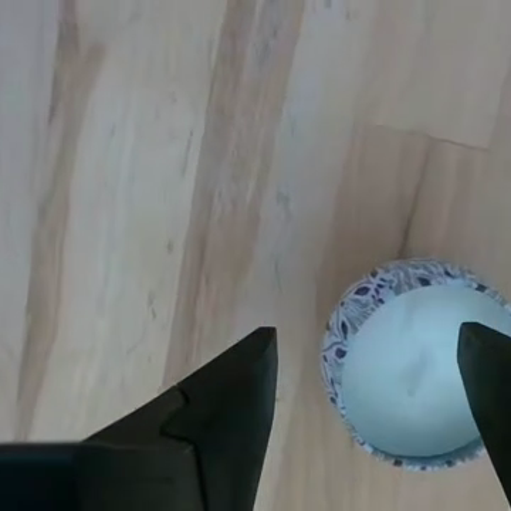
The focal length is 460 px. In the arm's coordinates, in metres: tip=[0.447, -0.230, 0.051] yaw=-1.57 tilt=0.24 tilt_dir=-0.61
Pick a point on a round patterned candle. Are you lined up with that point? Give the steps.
Round patterned candle: pixel (389, 359)
Spot straight below the gripper: (348, 317)
Gap right in the picture ≈ 0.011 m
Gap up in the picture ≈ -0.012 m
Picture right, in the arm's axes = (cos(yaw), sin(yaw)) = (cos(-1.57), sin(-1.57)) = (0.001, -1.000)
Picture up, in the arm's axes = (-sin(yaw), cos(yaw)) = (1.000, 0.001)
Move = gap right × picture right + gap up × picture up = 0.011 × (0.001, -1.000) + (-0.012) × (1.000, 0.001) = (-0.012, -0.011) m
Target = tip + move = (0.447, -0.230) + (-0.012, -0.011) = (0.435, -0.241) m
Distance to move = √((-0.012)² + (-0.011)²) = 0.016 m
Lined up (within 0.02 m)? 0.016 < 0.02, so yes
